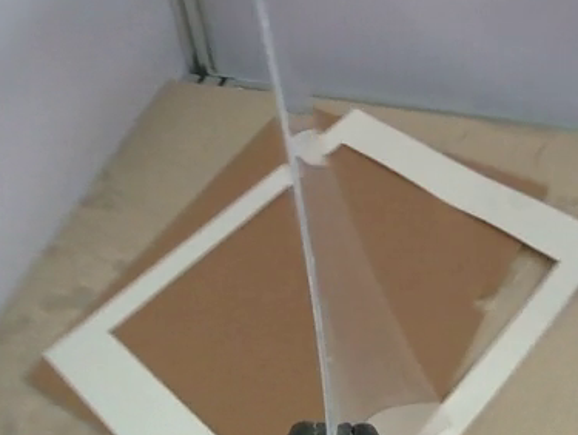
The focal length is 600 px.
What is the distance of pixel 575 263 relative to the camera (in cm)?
52.2

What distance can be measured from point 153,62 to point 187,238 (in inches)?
10.11

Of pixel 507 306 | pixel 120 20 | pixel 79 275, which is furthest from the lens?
pixel 120 20

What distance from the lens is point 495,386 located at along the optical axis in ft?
1.484

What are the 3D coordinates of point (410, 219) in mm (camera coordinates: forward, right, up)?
(575, 118, -3)

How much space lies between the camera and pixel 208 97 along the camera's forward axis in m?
0.739

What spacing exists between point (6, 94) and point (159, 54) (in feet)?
0.819

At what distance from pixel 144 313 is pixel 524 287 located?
333 mm

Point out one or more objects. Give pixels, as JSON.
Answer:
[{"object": "clear pane", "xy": [313, 261]}]

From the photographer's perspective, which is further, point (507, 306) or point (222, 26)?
point (222, 26)

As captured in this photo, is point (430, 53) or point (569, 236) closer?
point (569, 236)

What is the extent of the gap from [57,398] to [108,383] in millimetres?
41

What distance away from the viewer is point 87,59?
2.017 ft

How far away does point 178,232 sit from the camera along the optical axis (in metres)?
0.595

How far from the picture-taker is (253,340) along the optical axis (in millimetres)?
503

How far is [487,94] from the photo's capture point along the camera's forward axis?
28.17 inches

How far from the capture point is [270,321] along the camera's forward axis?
0.513m

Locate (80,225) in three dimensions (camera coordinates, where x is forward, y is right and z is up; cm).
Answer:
(61.4, -20.7, -0.9)
